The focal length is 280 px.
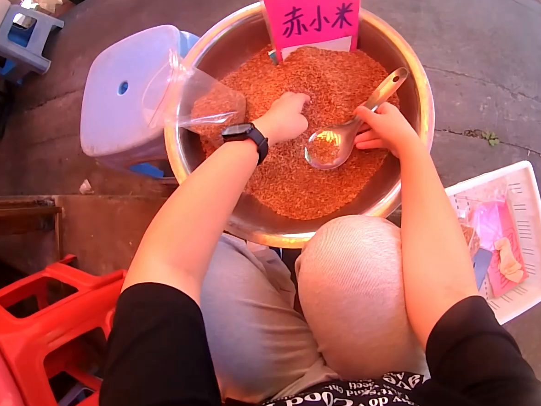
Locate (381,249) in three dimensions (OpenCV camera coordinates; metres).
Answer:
(0.110, 0.046, 0.264)

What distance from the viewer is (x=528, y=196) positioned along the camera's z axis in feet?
1.551

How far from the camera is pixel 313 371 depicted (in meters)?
0.350

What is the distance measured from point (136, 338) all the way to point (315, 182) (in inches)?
14.38

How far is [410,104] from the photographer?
0.391m

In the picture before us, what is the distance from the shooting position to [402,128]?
1.113 ft

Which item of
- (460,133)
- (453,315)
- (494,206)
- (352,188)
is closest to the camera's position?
(453,315)

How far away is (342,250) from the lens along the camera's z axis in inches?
10.17

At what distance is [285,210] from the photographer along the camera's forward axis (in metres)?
0.470

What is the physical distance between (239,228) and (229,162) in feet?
0.460

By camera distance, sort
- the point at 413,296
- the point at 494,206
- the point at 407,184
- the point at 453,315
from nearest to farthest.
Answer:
the point at 453,315 → the point at 413,296 → the point at 407,184 → the point at 494,206

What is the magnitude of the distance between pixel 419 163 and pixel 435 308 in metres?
0.179

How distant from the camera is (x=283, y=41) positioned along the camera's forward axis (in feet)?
1.318

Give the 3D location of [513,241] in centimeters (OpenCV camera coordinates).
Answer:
(63.5, 9.1, 53.6)

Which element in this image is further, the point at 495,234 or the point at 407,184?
the point at 495,234

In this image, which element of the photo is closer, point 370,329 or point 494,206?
point 370,329

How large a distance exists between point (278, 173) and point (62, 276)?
25.25 inches

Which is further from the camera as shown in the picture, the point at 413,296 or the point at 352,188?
the point at 352,188

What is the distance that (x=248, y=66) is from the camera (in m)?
0.496

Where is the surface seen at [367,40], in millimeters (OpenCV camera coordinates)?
(155, -286, 412)

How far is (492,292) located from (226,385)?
0.692m

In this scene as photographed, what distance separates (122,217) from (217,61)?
1.654 ft

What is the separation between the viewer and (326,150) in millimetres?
450
